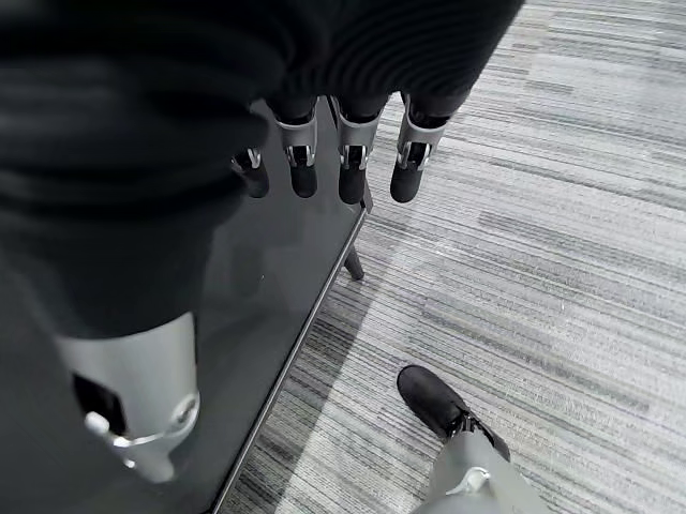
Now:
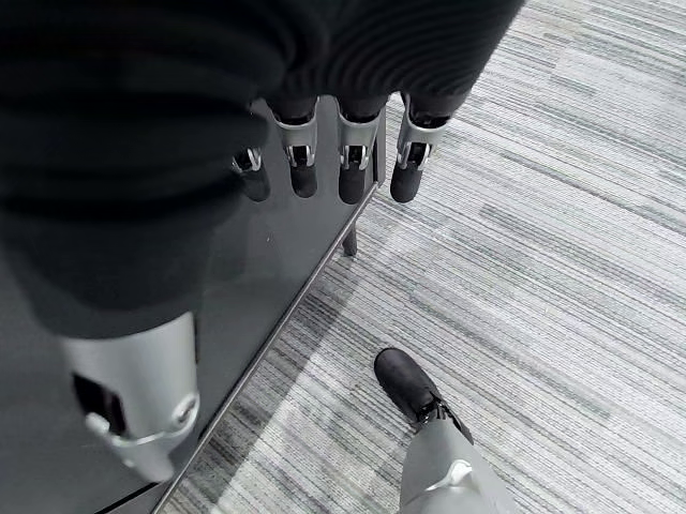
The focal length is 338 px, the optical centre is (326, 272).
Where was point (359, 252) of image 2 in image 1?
[366, 274]
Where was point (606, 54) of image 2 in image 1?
[576, 52]
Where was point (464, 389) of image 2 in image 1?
[492, 398]
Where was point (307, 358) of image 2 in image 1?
[330, 386]
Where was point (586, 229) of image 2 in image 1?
[588, 221]
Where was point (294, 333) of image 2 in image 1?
[314, 363]
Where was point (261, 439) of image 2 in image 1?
[295, 474]
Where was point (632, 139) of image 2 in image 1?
[618, 127]
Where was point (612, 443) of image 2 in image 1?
[657, 436]
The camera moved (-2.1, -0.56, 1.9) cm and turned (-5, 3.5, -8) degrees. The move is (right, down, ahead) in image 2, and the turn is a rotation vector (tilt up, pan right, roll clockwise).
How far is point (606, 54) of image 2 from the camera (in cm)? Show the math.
Same point in image 1: (576, 52)
Lens distortion: small
With the camera's turn undone = (576, 52) rotated by (5, -3.5, 8) degrees = (588, 56)
Disparity in x = 588 - 606 = -18 px
Pixels from centre = 588 - 326 = 262 px
Depth = (focal length * move right - pixels from centre * move ahead) / disparity = (338 * (-2.1) - 262 * 1.9) / (-18) = (-709.8 - 497.8) / (-18) = -1207.6 / (-18) = 67.1 cm
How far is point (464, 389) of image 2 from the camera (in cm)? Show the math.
Same point in image 1: (492, 398)
Lens distortion: small
With the camera's turn undone = (492, 398) rotated by (5, -3.5, 8) degrees = (447, 382)
Disparity in x = 447 - 464 = -17 px
Pixels from centre = 447 - 326 = 121 px
Depth = (focal length * move right - pixels from centre * move ahead) / disparity = (338 * (-2.1) - 121 * 1.9) / (-17) = (-709.8 - 229.9) / (-17) = -939.7 / (-17) = 55.3 cm
